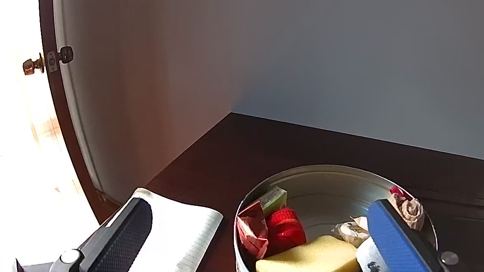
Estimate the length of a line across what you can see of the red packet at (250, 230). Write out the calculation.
Physical size ≈ 3.4 cm
Opposite edges: (238, 234), (267, 227)
Size in the image = √((267 − 238)² + (234 − 227)²) = 30 px
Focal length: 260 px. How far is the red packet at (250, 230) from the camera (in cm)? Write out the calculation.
Depth = focal length × physical size / size in the image = 260 × 3.4 / 30 = 29.5 cm
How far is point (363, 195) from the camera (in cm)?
39.5
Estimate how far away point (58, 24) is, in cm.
94.4
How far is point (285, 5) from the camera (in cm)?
58.7
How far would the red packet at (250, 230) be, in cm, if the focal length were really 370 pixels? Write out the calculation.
Depth = focal length × physical size / size in the image = 370 × 3.4 / 30 = 41.9 cm
